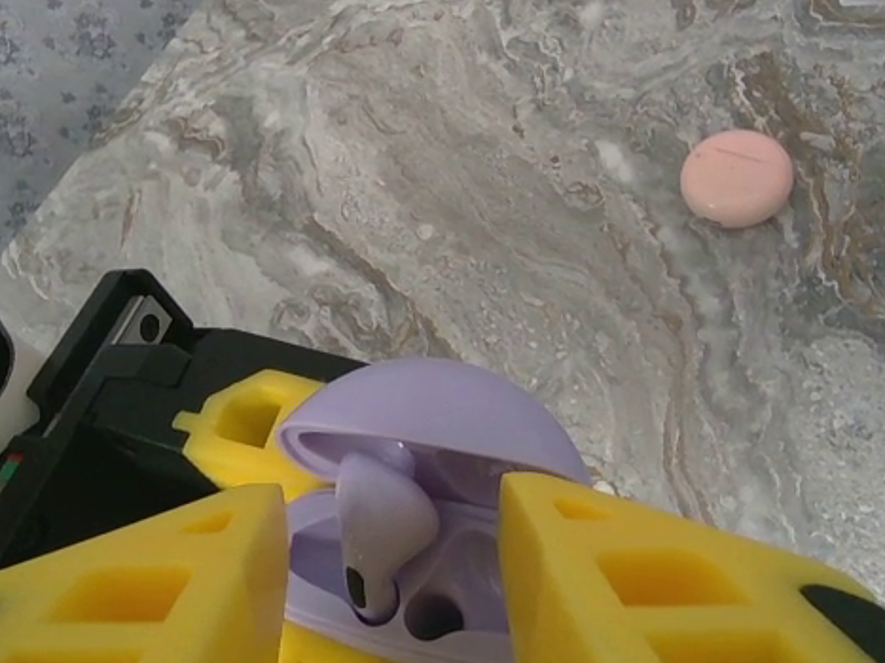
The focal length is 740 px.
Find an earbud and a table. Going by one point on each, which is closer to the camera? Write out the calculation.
Earbud: pixel (381, 516), depth ~ 10.7 cm
Table: pixel (533, 61), depth ~ 46.2 cm
Comparison: 10.7 < 46.2
Closer: earbud
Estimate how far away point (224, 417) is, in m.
0.132
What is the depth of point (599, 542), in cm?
7.2
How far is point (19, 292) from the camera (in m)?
0.598
